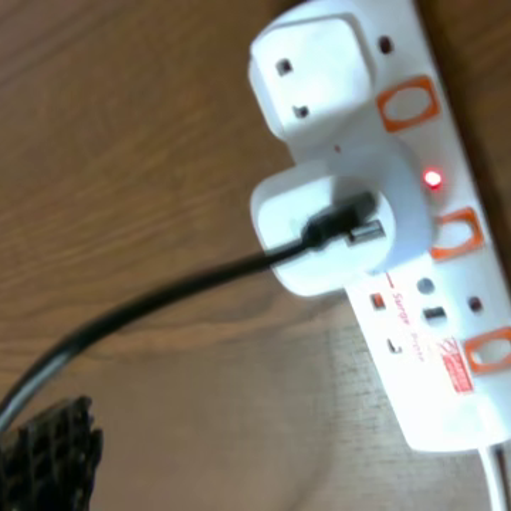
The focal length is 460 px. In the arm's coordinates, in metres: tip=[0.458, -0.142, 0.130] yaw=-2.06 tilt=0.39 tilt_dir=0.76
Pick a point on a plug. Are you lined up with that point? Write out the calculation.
Plug: at (374, 172)
Going straight down, the gripper lands at: (401, 260)
Offset right in the image: about -0.006 m
Offset up in the image: about 0.041 m
Image right, in the arm's axes = (cos(yaw), sin(yaw)) = (cos(-2.06), sin(-2.06)) = (-0.470, -0.883)
Image up, in the arm's axes = (-sin(yaw), cos(yaw)) = (0.883, -0.470)
Move = offset right * image right + offset up * image up = -0.006 * (-0.470, -0.883) + 0.041 * (0.883, -0.470) = (0.039, -0.014) m
Goal = tip + move = (0.458, -0.142) + (0.039, -0.014) = (0.497, -0.156) m
Length of the move = sqrt(0.039^2 + (-0.014)^2) = 0.041 m
Lined up (within 0.02 m)? 0.041 >= 0.02, so no
